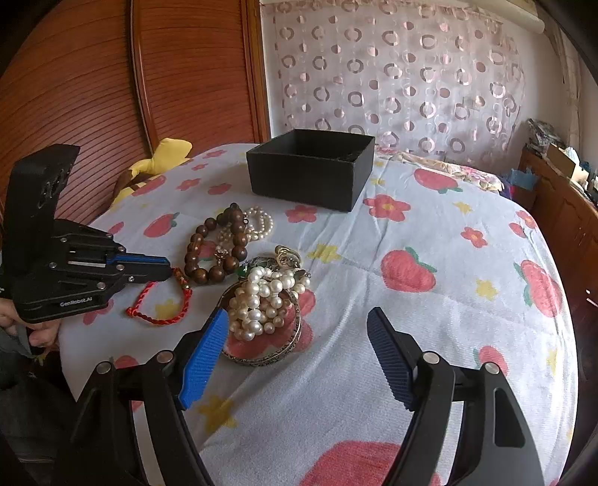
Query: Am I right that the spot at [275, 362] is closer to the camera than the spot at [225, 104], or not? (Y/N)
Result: Y
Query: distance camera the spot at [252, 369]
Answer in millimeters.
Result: It's 123 mm away.
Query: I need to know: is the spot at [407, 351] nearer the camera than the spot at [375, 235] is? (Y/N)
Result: Y
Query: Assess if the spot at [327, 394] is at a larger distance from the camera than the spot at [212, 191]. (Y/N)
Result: N
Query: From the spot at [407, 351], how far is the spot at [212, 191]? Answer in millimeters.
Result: Around 311 mm.
